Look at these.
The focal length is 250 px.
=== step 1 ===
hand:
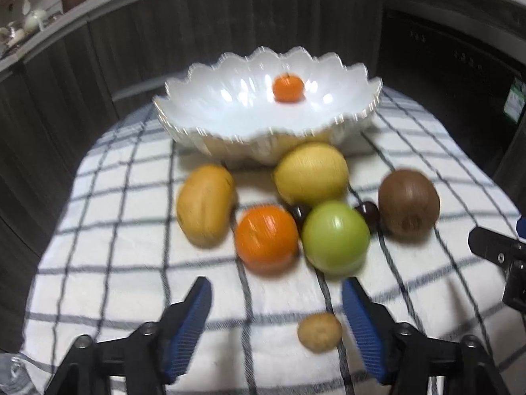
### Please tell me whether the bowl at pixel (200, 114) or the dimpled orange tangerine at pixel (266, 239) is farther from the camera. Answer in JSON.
{"value": "bowl"}

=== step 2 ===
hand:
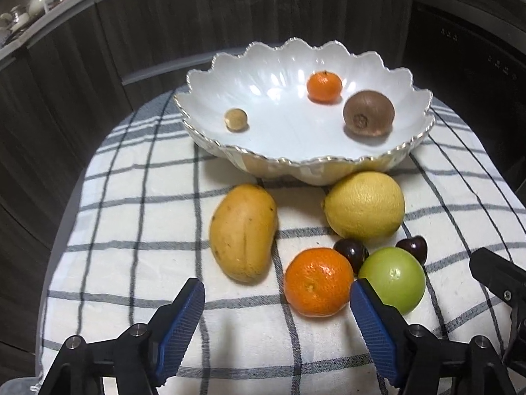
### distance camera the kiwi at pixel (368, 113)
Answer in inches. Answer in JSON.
{"value_in": 8.7}

